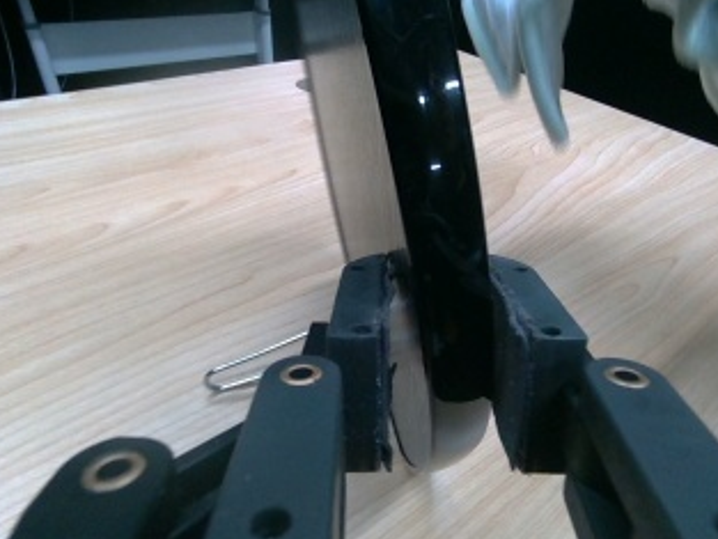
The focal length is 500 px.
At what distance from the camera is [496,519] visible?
0.179 m

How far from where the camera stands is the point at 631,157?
0.434 metres

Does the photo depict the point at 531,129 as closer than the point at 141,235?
No

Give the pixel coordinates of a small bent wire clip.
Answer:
(248, 368)

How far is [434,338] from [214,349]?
0.171 m

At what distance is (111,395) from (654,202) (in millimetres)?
382

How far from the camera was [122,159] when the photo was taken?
1.240 feet

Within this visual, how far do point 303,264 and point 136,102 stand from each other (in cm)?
28.7

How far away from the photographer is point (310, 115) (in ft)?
1.522

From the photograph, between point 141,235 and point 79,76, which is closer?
point 141,235

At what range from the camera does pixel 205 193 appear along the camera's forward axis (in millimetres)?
346

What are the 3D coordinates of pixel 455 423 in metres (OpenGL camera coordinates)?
(0.019, -0.030, -0.095)

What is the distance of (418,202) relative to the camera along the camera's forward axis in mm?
82

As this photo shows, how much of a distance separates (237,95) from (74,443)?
1.248 ft

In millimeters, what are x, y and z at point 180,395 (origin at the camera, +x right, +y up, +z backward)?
(-76, -54, -216)

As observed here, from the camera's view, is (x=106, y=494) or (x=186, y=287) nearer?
(x=106, y=494)

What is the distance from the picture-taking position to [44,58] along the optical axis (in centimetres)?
155.8

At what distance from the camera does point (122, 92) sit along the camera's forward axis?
47.8 centimetres
